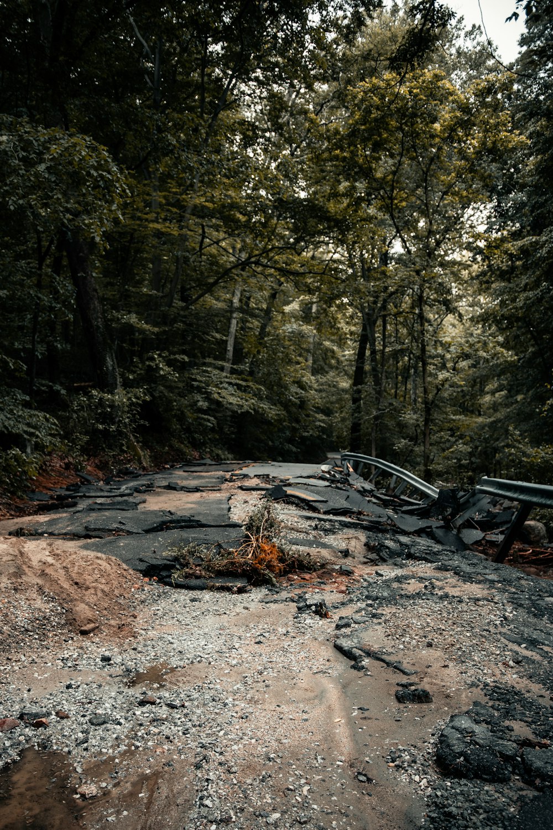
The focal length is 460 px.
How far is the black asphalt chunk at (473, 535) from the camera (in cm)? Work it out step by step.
Opposite edges: (458, 533), (484, 533)
Physical size ≈ 37.2 cm
Apparent size = 484 - 458 = 26 px
Depth = focal length * physical size / apparent size = 460 * 37.2 / 26 = 658.2 cm
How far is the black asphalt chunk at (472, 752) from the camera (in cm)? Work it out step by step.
Opposite edges: (440, 733), (515, 758)
Physical size ≈ 33.7 cm
Apparent size = sqrt((515 - 440)^2 + (758 - 733)^2) = 79 px
Depth = focal length * physical size / apparent size = 460 * 33.7 / 79 = 196.2 cm
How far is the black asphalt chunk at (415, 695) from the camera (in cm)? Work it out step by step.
Opposite edges: (394, 695), (431, 695)
Physical size ≈ 19.4 cm
Apparent size = 431 - 394 = 37 px
Depth = focal length * physical size / apparent size = 460 * 19.4 / 37 = 241.2 cm
